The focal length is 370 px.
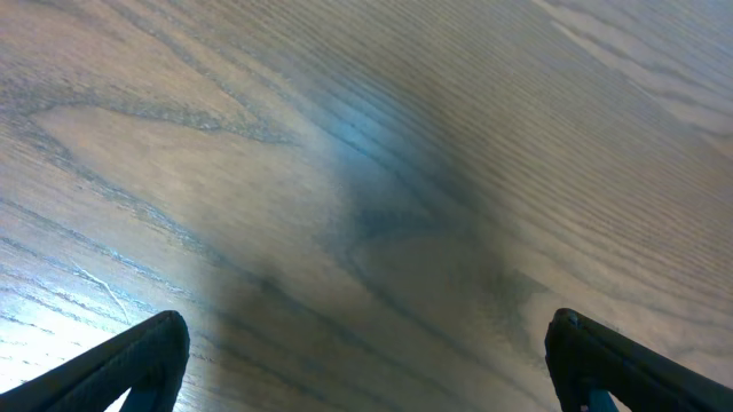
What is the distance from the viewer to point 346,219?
178 millimetres

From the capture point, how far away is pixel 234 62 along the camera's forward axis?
17.6 cm

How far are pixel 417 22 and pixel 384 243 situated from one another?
13.4 cm

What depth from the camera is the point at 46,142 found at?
0.144m

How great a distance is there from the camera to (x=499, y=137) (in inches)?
8.69

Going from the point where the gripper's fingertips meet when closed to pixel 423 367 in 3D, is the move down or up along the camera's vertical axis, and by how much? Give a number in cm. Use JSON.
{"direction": "down", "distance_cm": 4.2}

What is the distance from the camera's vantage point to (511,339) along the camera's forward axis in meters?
0.193

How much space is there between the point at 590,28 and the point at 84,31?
1.036 ft

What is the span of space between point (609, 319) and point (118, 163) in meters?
0.268

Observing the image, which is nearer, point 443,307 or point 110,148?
point 110,148

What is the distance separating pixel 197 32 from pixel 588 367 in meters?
0.195

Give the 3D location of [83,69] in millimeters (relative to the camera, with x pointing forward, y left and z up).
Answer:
(154, 117, 57)

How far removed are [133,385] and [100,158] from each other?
107mm

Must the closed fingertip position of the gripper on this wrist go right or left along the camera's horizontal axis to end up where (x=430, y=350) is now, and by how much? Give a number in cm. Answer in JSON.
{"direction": "right", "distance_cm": 3.2}

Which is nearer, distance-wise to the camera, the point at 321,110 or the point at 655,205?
the point at 321,110

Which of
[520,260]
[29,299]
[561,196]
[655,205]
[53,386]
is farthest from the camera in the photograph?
[655,205]

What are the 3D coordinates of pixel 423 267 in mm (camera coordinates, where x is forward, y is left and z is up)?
(185, -30, -31)

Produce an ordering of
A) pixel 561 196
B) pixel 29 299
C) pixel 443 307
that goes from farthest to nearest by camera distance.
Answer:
pixel 561 196
pixel 443 307
pixel 29 299

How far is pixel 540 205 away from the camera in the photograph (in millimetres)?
219

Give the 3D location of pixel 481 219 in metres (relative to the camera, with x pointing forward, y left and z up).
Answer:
(0.203, -0.065, -0.008)

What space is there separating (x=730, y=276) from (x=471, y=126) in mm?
225

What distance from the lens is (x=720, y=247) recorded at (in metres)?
0.266

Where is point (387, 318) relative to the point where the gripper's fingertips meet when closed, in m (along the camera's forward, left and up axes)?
(0.079, -0.012, -0.019)

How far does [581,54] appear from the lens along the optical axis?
0.263 m

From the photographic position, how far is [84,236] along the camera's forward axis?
0.141m

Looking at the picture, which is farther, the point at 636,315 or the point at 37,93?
the point at 636,315

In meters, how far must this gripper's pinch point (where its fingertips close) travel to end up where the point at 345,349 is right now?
0.076
